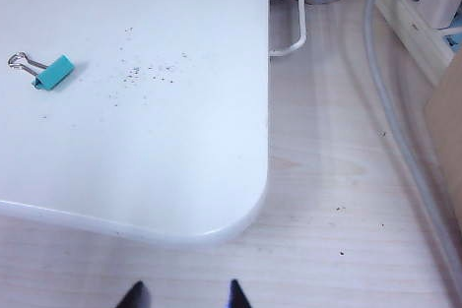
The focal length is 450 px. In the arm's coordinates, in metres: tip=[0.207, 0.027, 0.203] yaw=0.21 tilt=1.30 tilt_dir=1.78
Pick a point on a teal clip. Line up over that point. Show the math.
Teal clip: at (55, 71)
Where the gripper would land: below the image
Gap right in the image ≈ -0.116 m
Gap up in the image ≈ 0.191 m
Image right, in the arm's axes = (cos(yaw), sin(yaw)) = (cos(0.21), sin(0.21)) = (0.978, 0.208)
Image up, in the arm's axes = (-sin(yaw), cos(yaw)) = (-0.208, 0.978)
Move = gap right * image right + gap up * image up = -0.116 * (0.978, 0.208) + 0.191 * (-0.208, 0.978) = (-0.153, 0.163) m
Target = tip + move = (0.207, 0.027) + (-0.153, 0.163) = (0.054, 0.190) m
Length of the move = sqrt((-0.153)^2 + 0.163^2) = 0.224 m
Lined up before the move (within 0.02 m)? 0.224 >= 0.02, so no
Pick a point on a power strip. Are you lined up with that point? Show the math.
Power strip: at (423, 38)
Where the gripper would land: below the image
Gap right in the image ≈ 0.175 m
Gap up in the image ≈ 0.291 m
Image right, in the arm's axes = (cos(yaw), sin(yaw)) = (cos(0.21), sin(0.21)) = (0.978, 0.208)
Image up, in the arm's axes = (-sin(yaw), cos(yaw)) = (-0.208, 0.978)
Move = gap right * image right + gap up * image up = 0.175 * (0.978, 0.208) + 0.291 * (-0.208, 0.978) = (0.111, 0.321) m
Target = tip + move = (0.207, 0.027) + (0.111, 0.321) = (0.318, 0.348) m
Length of the move = sqrt(0.111^2 + 0.321^2) = 0.340 m
Lined up (within 0.02 m)? 0.340 >= 0.02, so no
